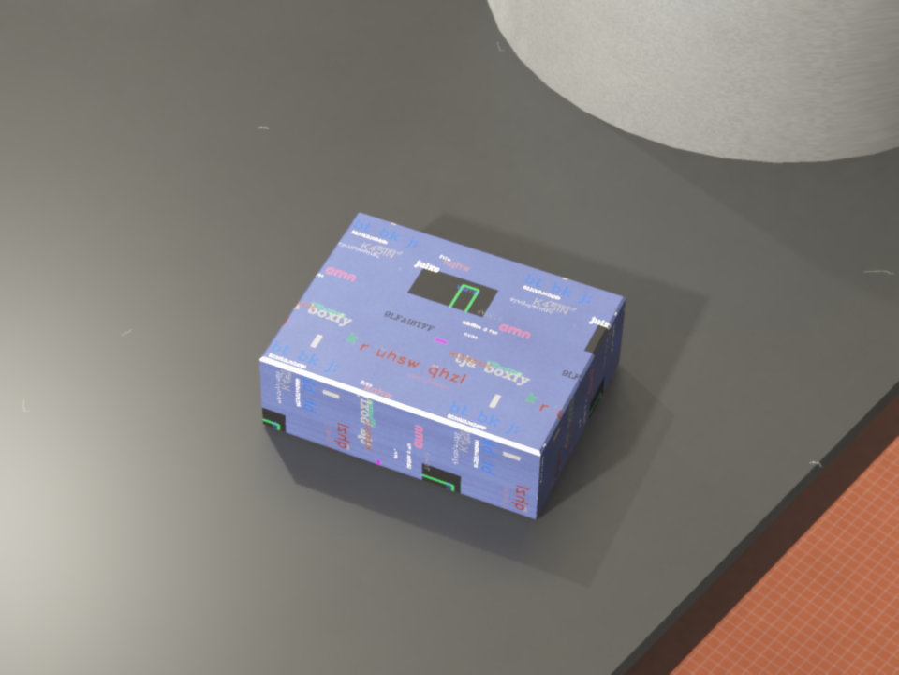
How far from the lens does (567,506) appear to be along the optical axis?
0.684 meters

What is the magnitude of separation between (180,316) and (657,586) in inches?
6.81

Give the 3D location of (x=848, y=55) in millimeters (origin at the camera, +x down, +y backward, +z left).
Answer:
(-88, -753, -126)

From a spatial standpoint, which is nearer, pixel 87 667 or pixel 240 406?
pixel 87 667

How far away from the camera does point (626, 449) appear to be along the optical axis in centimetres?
69.9

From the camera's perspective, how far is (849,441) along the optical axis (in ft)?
2.313

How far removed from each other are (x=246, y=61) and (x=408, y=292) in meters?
0.152

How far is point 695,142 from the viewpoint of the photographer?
2.577 ft

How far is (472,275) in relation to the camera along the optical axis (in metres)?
0.706

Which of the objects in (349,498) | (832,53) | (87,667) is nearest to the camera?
(87,667)

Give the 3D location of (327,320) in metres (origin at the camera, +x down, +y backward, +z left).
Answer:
(-0.005, -0.692, 0.035)

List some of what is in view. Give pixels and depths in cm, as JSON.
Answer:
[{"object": "box", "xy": [443, 363], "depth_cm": 68.1}]

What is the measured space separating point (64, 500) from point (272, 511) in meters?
0.059

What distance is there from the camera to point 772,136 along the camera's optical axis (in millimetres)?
777

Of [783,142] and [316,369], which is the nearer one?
[316,369]

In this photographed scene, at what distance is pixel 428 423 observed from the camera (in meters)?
0.669

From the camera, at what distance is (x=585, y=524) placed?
2.228ft

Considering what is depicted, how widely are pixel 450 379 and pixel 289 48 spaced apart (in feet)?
0.622
